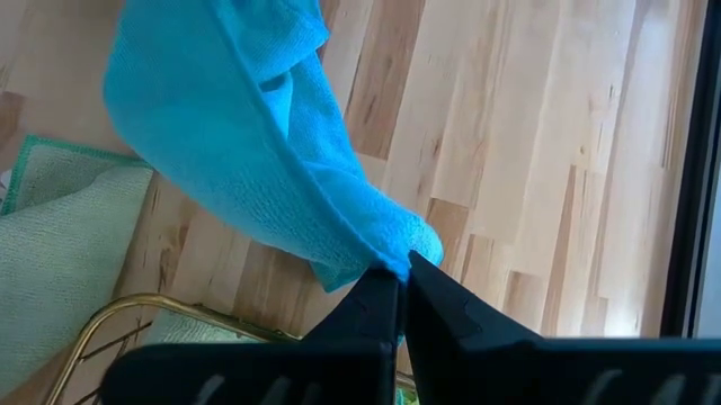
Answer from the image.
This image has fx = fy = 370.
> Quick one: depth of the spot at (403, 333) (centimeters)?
approximately 9.2 centimeters
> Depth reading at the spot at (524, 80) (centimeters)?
approximately 34.0 centimeters
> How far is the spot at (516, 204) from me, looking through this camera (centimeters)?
approximately 33.2 centimeters
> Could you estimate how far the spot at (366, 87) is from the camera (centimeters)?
approximately 30.1 centimeters
